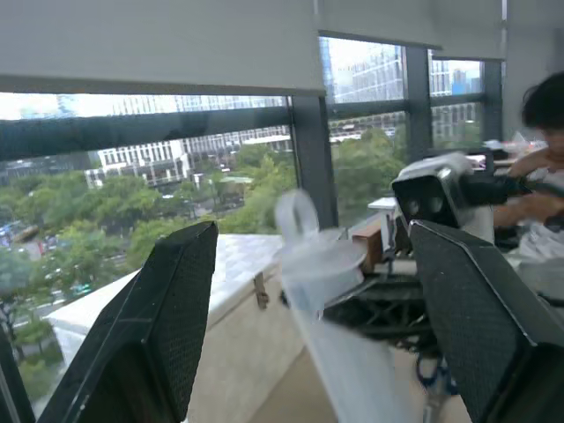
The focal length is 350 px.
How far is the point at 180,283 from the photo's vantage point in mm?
71

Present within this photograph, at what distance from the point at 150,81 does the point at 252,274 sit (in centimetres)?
59.3

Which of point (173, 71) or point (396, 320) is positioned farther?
point (173, 71)

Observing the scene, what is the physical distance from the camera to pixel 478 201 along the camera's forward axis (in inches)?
7.39

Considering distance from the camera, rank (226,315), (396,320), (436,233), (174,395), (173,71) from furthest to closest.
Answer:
(173,71) > (226,315) > (396,320) > (436,233) > (174,395)

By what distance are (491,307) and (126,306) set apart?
2.61 inches

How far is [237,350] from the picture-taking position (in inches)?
17.18

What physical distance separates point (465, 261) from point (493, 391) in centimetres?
2.4

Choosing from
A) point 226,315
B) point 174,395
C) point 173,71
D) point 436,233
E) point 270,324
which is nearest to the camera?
point 174,395

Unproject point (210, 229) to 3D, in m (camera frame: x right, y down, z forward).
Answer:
(-0.019, 0.005, 0.091)

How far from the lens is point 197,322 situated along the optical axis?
0.265 ft

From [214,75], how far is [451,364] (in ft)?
3.300

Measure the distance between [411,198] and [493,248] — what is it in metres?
0.140

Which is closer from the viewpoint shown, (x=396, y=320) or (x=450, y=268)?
(x=450, y=268)

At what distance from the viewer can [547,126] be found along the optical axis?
0.924 meters

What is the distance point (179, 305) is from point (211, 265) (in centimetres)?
2.6

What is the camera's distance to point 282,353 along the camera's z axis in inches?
20.92

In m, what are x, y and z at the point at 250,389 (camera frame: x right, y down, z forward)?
(-0.044, 0.238, 0.462)

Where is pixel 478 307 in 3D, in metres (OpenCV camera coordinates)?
(0.037, 0.019, 0.067)

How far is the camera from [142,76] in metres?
0.809

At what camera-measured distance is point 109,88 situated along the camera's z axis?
0.757m

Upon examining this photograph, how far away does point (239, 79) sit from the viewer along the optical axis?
3.399ft

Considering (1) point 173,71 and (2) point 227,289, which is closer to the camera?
(2) point 227,289
